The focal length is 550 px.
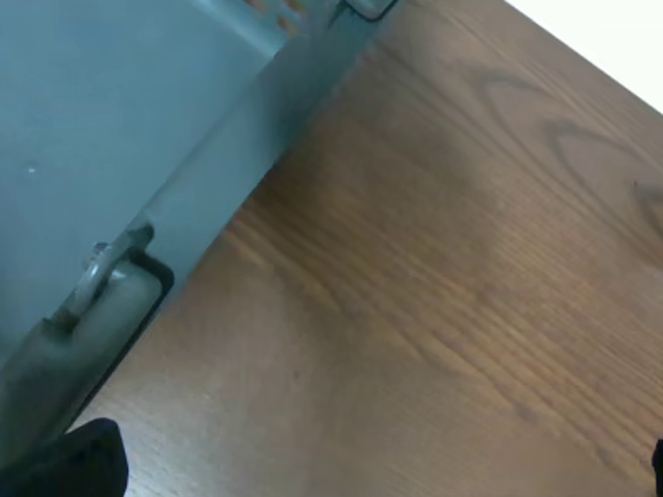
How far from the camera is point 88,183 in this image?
0.396 m

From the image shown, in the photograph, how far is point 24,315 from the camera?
0.367 m

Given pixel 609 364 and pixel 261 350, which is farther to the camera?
pixel 609 364

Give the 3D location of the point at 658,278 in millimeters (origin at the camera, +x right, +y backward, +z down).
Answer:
(305, -483, 27)

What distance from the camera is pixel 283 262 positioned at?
1.337ft

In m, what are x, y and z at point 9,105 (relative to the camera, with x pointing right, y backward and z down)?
(-0.219, -0.397, -0.097)

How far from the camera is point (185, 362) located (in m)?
0.378

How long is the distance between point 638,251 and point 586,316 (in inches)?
3.61

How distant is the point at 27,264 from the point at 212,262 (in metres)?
0.115

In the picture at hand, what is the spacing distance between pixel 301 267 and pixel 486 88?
9.47 inches

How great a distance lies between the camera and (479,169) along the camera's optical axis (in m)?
0.466

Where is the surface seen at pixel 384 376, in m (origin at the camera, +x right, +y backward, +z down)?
(0.040, -0.405, 0.095)

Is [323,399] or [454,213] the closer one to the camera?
[323,399]

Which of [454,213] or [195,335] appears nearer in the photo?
[195,335]

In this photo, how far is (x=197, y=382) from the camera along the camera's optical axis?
0.376m

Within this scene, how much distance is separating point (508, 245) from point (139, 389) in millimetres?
302

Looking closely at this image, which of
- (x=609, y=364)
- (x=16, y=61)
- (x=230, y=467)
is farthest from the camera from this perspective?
(x=609, y=364)

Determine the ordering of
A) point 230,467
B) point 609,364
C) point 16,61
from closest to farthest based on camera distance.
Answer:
point 230,467 → point 16,61 → point 609,364

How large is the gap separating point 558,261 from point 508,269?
0.172ft

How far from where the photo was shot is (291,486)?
0.374m

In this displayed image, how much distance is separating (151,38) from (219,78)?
0.188 feet

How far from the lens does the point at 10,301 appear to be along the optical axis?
0.367 m

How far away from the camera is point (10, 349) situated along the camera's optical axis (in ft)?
1.184
